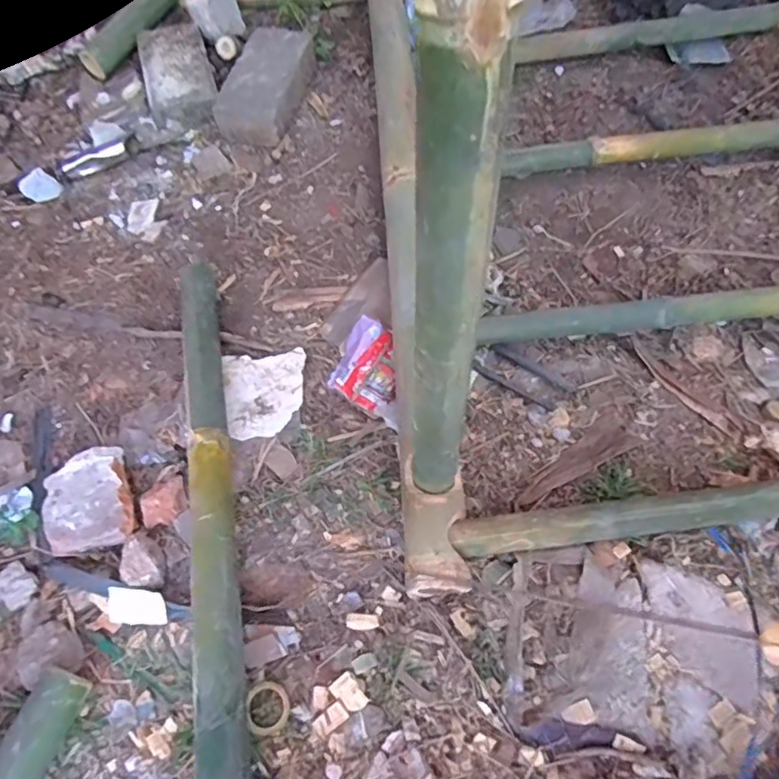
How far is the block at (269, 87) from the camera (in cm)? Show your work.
Edges: (292, 30), (236, 142)
Real span ≈ 19.8 cm
Apparent span = sqrt((292 - 236)^2 + (142 - 30)^2) = 125 px
Focal length ≈ 580 px
Distance = focal length * real span / apparent span = 580 * 19.8 / 125 = 91.9 cm
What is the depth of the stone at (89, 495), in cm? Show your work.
Edges: (89, 449), (89, 551)
Real span ≈ 10.7 cm
Apparent span = 551 - 449 = 102 px
Distance = focal length * real span / apparent span = 580 * 10.7 / 102 = 60.8 cm
